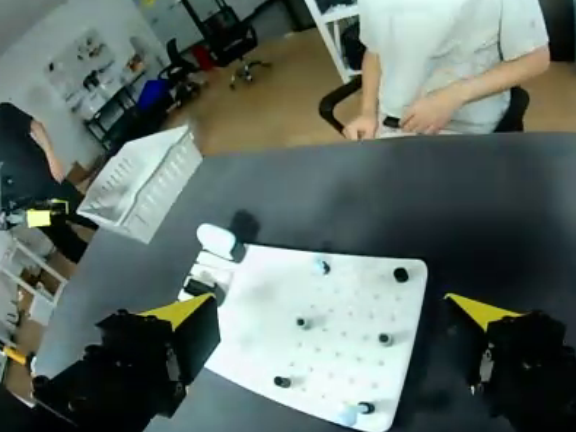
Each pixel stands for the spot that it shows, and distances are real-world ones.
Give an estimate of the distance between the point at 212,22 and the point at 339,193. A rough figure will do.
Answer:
138 inches.
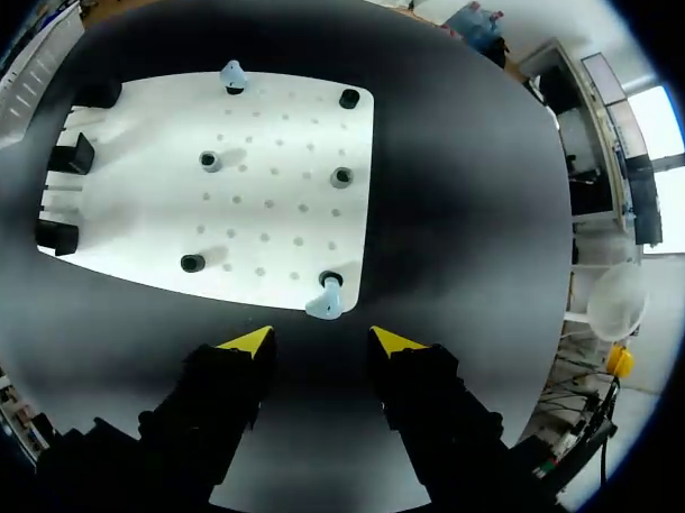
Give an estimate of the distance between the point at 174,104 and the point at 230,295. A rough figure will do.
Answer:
6 inches.
